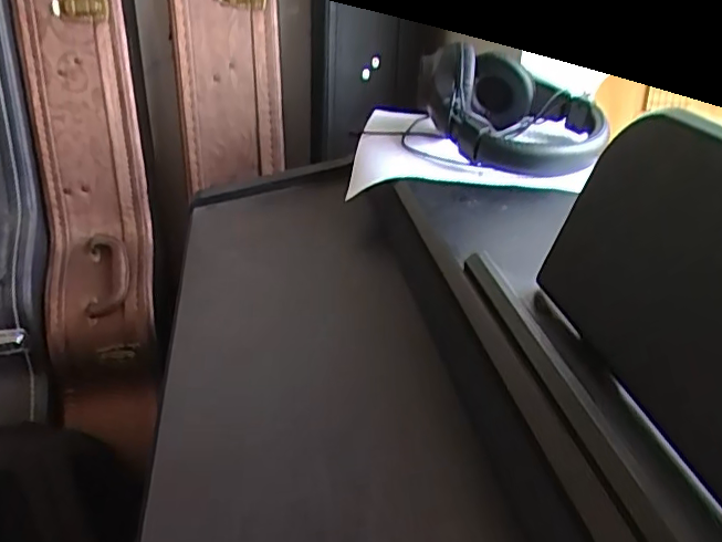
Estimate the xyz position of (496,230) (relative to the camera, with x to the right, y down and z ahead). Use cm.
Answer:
(10.5, -3.1, 47.4)

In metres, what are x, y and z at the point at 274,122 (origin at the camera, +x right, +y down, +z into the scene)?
(-0.145, -0.251, 1.039)

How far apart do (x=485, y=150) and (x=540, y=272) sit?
0.670ft

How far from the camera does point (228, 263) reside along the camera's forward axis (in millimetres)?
596

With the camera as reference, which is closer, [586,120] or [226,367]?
[586,120]

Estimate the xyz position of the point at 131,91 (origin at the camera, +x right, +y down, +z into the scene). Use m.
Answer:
(-0.382, -0.298, 1.022)

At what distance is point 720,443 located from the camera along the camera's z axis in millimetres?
481

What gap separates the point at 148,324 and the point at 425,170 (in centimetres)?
57.0

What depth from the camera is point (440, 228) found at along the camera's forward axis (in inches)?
18.67

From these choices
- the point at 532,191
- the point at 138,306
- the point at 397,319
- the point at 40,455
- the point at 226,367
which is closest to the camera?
the point at 532,191

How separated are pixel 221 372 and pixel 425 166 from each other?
0.33 m

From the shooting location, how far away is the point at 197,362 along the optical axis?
707mm

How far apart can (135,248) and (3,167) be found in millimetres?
226

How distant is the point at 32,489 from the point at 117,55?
2.215 feet

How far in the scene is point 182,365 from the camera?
719 millimetres

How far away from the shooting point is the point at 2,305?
91.2cm

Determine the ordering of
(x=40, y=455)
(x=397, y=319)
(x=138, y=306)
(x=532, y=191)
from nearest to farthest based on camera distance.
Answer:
(x=532, y=191) → (x=397, y=319) → (x=40, y=455) → (x=138, y=306)

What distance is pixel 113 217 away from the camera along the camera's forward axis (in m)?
1.00

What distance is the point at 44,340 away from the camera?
947 mm

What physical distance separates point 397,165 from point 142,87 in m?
0.77

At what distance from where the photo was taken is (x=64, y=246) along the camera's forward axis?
977 mm

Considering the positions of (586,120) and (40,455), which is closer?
(586,120)

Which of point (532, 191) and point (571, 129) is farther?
point (571, 129)
